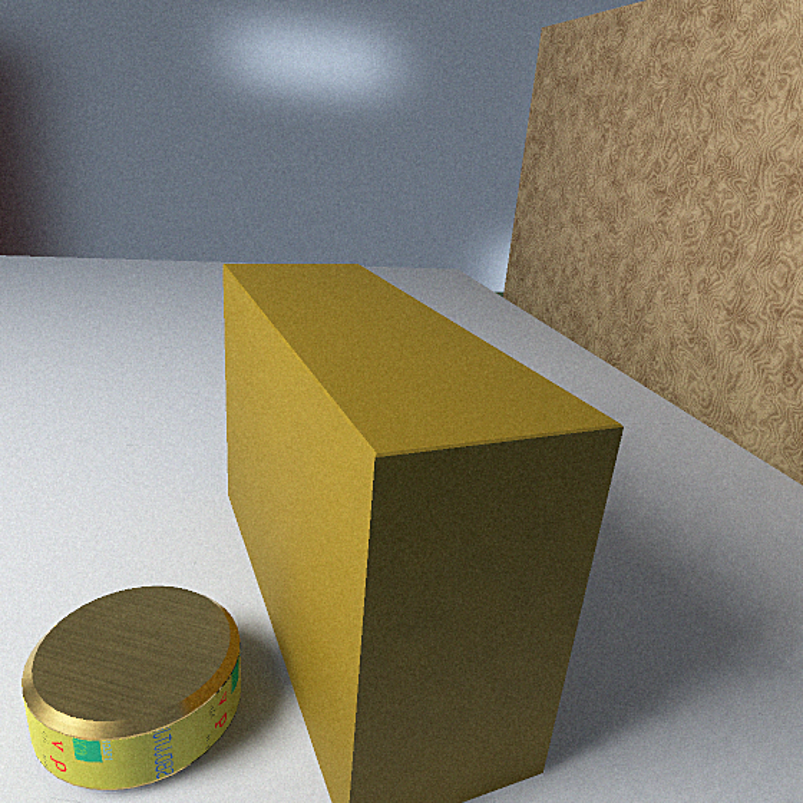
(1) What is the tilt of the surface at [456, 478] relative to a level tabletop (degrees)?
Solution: 90
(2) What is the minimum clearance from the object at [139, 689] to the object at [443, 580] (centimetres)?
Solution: 2
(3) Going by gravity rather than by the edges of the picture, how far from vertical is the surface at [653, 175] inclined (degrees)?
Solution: 0
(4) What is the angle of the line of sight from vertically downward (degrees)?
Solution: 68
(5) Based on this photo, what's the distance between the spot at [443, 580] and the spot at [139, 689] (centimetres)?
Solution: 14
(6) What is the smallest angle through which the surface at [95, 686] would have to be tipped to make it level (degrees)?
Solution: 0
